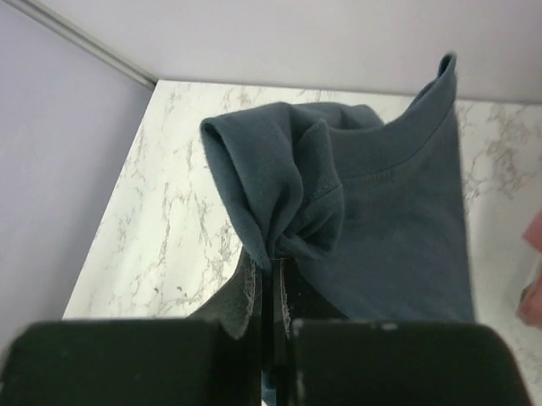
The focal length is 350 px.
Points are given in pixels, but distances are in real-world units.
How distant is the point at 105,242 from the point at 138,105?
1.154ft

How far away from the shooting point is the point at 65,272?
34.10 inches

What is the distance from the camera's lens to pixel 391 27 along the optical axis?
0.353 meters

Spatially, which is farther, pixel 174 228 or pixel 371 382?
pixel 174 228

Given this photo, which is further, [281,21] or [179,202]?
[179,202]

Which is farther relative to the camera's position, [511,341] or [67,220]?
[67,220]

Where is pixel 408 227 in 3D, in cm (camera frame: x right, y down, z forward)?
(7.6, 1.3, 19.1)

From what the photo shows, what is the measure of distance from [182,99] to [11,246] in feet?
1.621

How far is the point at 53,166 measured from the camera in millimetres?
785

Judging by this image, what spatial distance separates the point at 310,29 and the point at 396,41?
0.334ft

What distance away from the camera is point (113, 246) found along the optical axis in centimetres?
78.1

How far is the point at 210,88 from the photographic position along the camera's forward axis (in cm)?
72.6

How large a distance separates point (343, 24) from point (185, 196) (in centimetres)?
42.9

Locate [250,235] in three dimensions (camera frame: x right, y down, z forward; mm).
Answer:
(-7, 11, 118)

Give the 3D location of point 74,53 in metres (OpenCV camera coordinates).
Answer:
(-0.423, -0.323, 0.755)

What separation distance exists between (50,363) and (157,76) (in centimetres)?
92.2

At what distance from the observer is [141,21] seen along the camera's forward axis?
579mm

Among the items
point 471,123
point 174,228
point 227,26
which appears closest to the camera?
point 471,123

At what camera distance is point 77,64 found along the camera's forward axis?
0.764 m

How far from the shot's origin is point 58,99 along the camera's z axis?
2.484 ft

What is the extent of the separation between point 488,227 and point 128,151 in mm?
816

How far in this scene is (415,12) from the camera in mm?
321

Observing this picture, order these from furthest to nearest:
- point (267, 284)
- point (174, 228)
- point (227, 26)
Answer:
point (174, 228) → point (227, 26) → point (267, 284)
